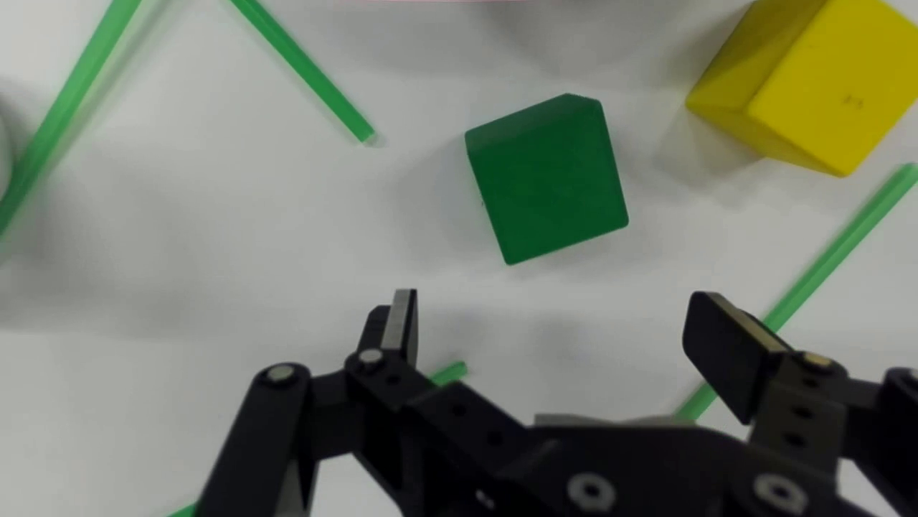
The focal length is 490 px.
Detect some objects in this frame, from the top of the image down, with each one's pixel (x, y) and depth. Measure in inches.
- yellow cube: [816, 85]; 6.7 in
- green straw: [325, 95]; 8.5 in
- green straw: [29, 168]; 9.0 in
- green cube: [546, 174]; 7.0 in
- green straw: [899, 183]; 9.0 in
- green straw: [453, 373]; 10.5 in

